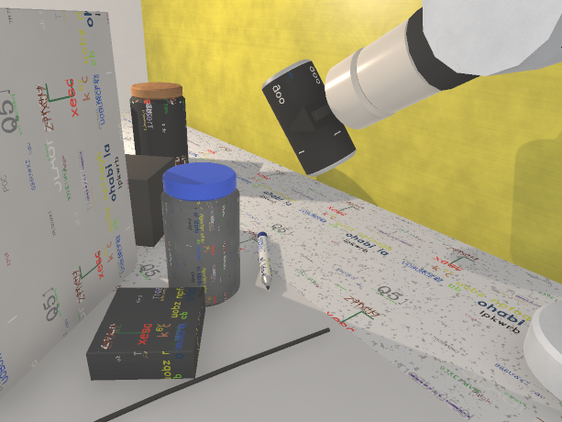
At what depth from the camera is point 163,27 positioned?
1.120 m

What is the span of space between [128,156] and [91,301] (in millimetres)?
223

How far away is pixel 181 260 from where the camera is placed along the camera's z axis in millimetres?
381

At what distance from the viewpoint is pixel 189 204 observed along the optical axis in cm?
35.9

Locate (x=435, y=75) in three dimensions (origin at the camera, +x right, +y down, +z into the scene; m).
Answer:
(0.124, -0.109, 0.346)

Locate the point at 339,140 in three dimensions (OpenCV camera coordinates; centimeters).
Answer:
(6.6, -7.9, 48.3)

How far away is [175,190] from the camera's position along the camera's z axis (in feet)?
1.176

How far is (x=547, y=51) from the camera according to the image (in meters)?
0.286

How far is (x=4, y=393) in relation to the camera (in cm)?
30.2

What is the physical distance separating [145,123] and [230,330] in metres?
0.388

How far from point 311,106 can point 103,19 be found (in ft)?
0.659

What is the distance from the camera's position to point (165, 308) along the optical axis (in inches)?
14.09

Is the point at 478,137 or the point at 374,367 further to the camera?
the point at 478,137

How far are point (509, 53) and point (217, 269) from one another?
0.278 meters

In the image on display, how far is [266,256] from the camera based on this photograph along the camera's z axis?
0.473 m

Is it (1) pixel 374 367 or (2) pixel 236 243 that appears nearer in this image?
(1) pixel 374 367
